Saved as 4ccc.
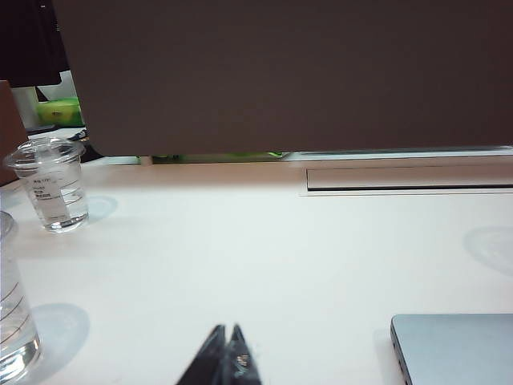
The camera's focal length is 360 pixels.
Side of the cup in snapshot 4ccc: left.
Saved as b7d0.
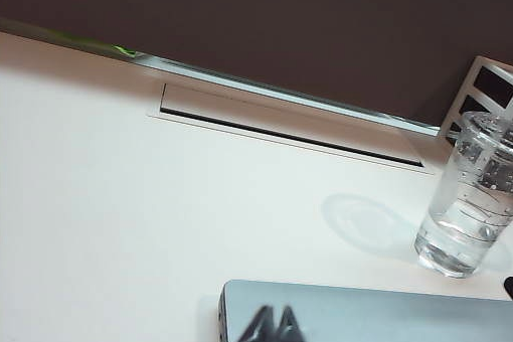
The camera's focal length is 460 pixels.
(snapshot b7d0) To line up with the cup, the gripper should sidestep right.
